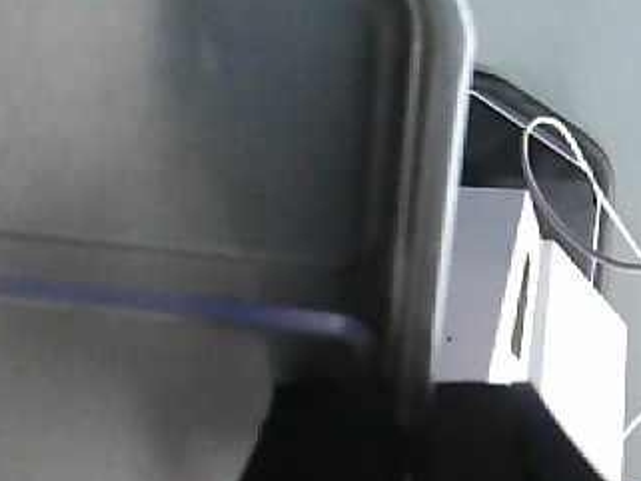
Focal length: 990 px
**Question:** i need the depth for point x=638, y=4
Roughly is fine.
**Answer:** The depth is 36 in.

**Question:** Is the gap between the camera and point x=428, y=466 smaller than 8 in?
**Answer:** Yes.

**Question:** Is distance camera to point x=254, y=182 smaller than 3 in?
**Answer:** No.

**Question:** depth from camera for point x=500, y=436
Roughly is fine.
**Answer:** Estimated at 4 in.

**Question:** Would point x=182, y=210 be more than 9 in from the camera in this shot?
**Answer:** No.

